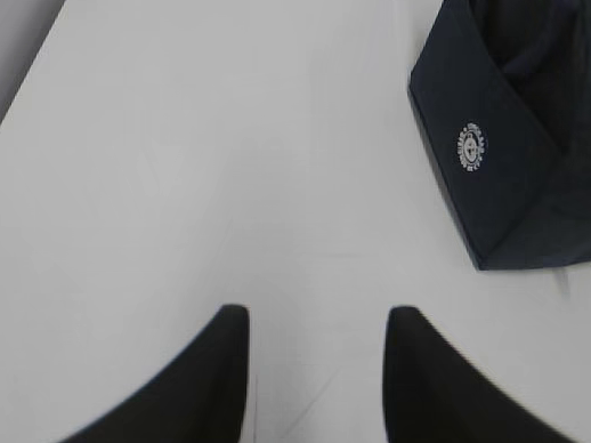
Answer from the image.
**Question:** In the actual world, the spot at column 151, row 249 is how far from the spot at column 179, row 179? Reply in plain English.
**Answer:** The Euclidean distance from the spot at column 151, row 249 to the spot at column 179, row 179 measures 5.9 centimetres.

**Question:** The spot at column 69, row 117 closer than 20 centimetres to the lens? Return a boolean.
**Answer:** false

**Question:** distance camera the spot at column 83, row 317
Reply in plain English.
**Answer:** From where the picture was taken, the spot at column 83, row 317 is about 33.1 centimetres away.

